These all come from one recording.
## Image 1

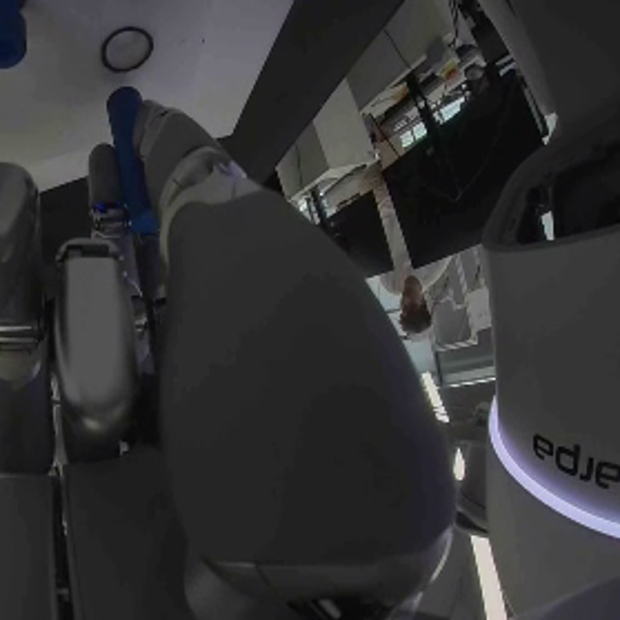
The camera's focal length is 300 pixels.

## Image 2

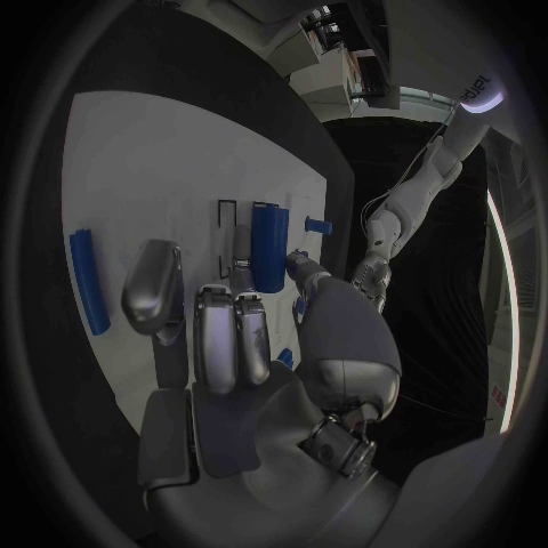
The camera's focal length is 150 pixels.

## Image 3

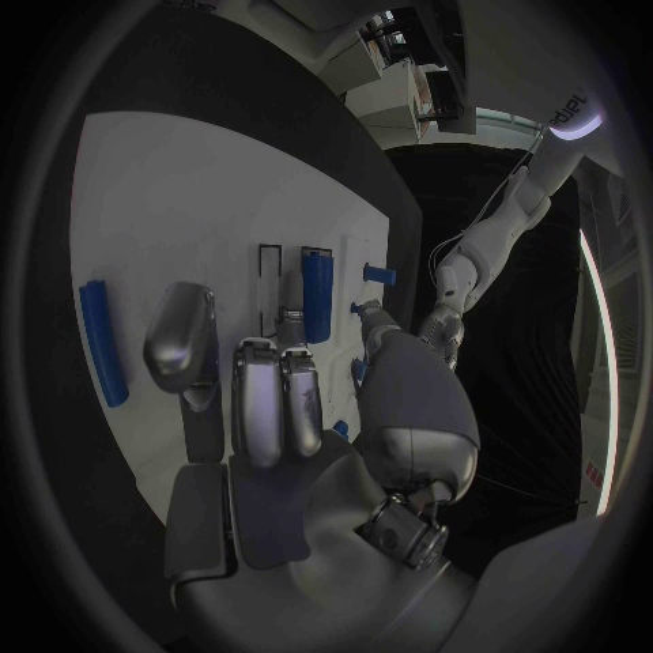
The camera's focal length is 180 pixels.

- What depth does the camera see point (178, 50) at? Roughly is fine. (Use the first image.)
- About 10 centimetres from the camera.
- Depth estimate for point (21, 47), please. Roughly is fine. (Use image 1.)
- Approximately 4 centimetres.
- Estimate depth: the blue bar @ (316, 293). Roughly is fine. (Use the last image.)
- That's 14 centimetres.
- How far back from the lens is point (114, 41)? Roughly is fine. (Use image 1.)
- Close to 8 centimetres.
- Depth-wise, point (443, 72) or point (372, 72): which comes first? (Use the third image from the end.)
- Point (443, 72) is closer to the camera.
